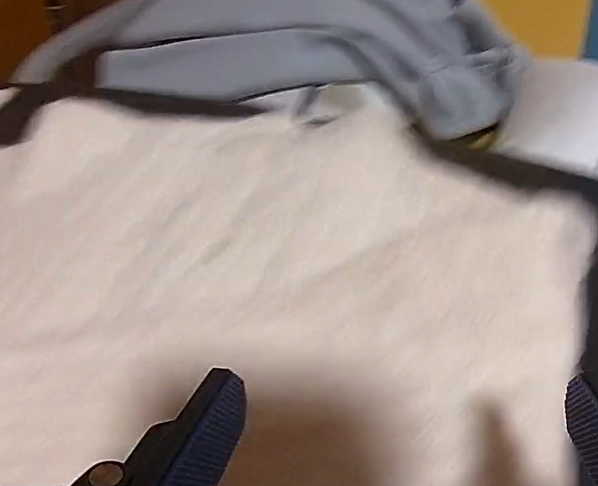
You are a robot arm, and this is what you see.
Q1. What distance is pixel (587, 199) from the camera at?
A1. I'd estimate 23.6 centimetres.

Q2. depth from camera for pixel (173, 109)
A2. Close to 35.6 centimetres.

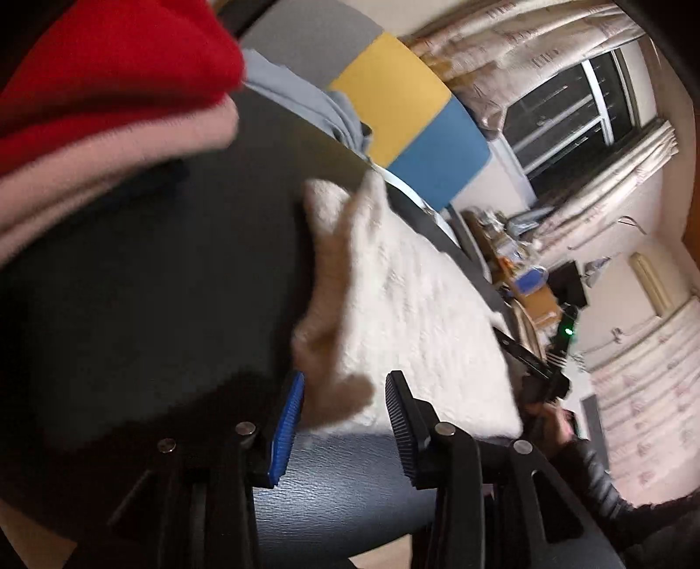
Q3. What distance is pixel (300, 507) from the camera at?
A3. I'd estimate 11.3 centimetres.

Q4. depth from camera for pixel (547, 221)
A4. Close to 138.6 centimetres.

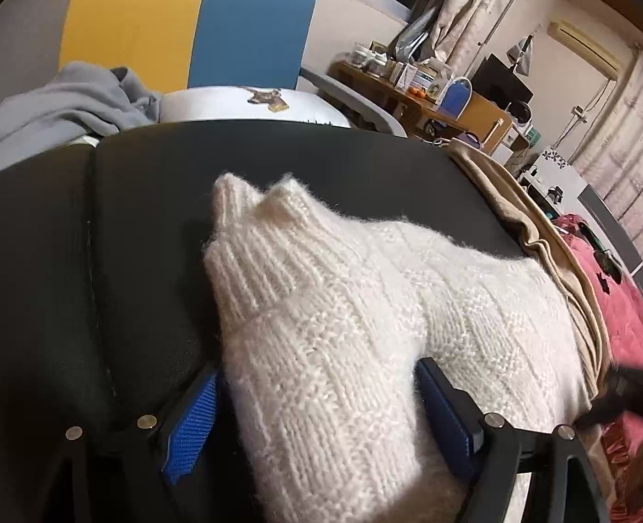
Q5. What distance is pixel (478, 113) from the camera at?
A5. I'd estimate 160.3 centimetres.

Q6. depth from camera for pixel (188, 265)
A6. Close to 17.2 centimetres.

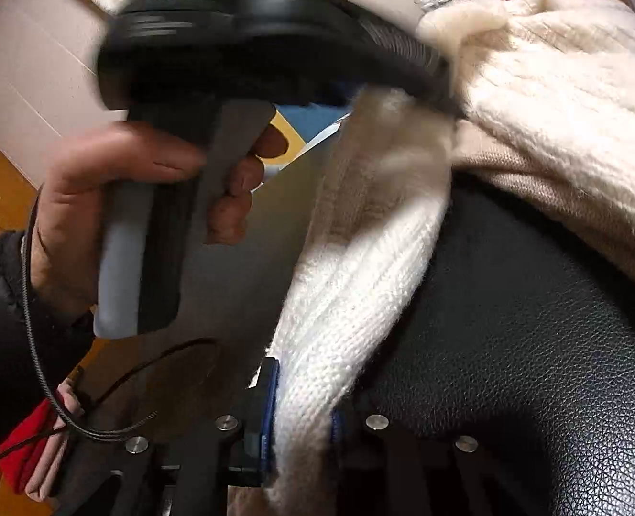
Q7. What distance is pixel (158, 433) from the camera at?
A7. I'd estimate 17.8 centimetres.

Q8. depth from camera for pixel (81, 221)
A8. Close to 8.7 centimetres.

